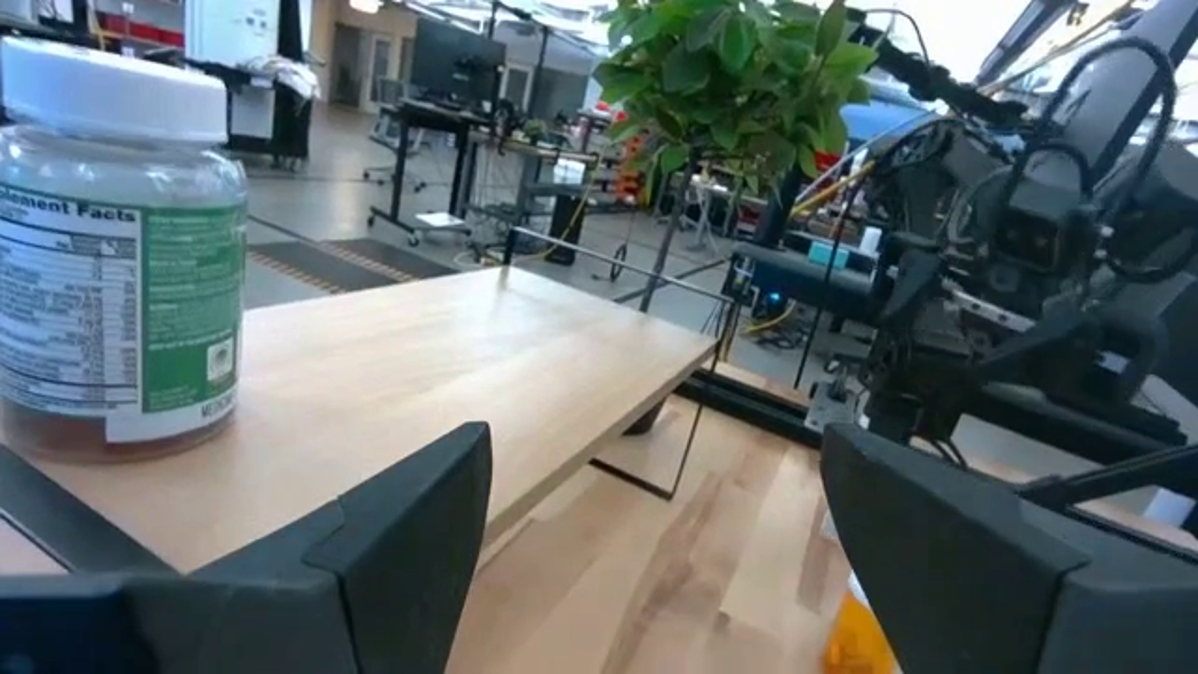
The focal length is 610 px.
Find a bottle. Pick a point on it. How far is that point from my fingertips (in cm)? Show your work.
Where the fingertips would meet: at (660, 448), depth ~ 11.0 cm
Bottle: at (122, 195), depth ~ 15.9 cm
Forward = object depth - fingertip depth = 15.9 - 11.0 = 4.9 cm
Right of the fingertips ~ -13.8 cm
Down from the fingertips ~ -5.8 cm
Straight-line distance = sqrt(forward**2 + right**2 + down**2) = sqrt(4.9**2 + (-13.8)**2 + (-5.8)**2) = 15.8 cm
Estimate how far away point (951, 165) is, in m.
0.626
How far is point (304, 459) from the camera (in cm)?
20.6
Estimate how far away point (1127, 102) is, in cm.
71.2
